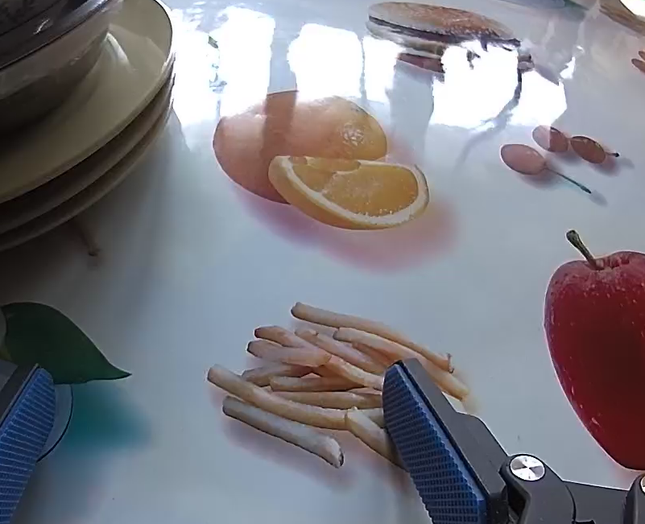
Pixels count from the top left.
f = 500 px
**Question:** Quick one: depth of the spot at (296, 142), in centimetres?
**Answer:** 17.9

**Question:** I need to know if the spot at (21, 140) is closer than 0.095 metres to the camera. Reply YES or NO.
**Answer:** NO

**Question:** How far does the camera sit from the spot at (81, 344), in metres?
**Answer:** 0.123

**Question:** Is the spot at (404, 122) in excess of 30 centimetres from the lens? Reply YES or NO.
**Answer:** NO

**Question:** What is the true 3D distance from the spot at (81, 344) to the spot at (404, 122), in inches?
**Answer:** 5.7

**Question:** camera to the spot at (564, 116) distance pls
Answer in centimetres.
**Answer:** 21.3

